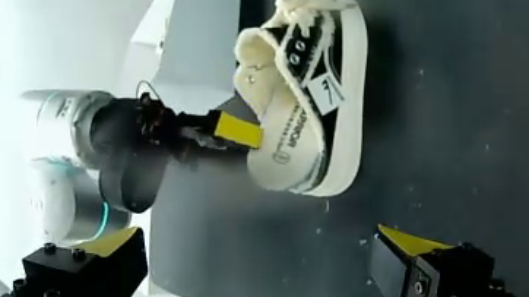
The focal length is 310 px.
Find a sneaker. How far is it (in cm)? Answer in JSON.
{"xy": [298, 78], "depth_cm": 27.3}
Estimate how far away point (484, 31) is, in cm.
20.7
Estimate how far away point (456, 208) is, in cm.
20.2
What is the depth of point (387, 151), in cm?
27.0
